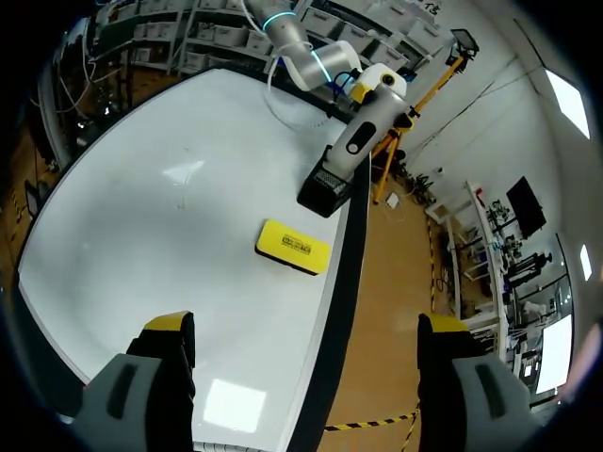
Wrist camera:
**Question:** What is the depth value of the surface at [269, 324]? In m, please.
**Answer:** about 0.249 m

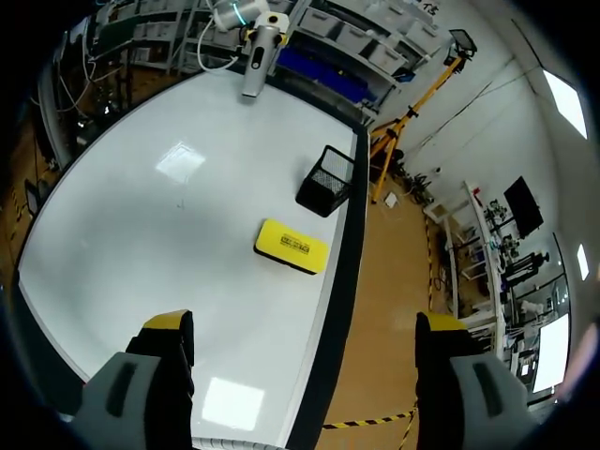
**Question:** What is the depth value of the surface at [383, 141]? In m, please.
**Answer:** about 1.582 m

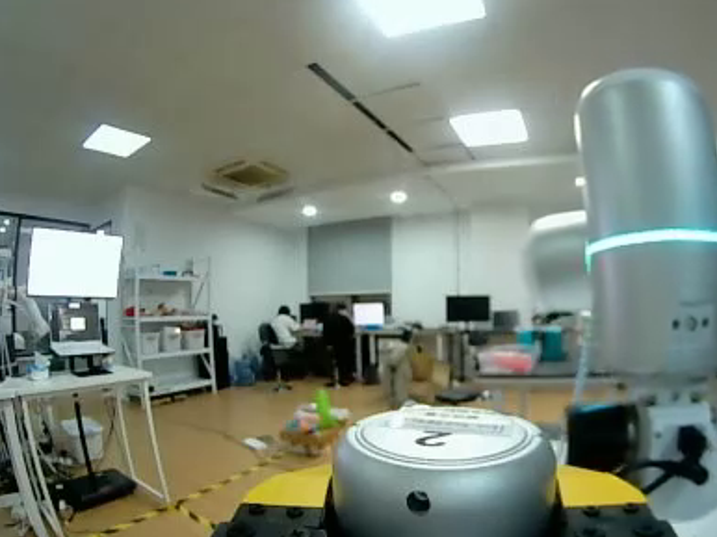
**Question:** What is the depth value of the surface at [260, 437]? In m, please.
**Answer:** about 3.043 m

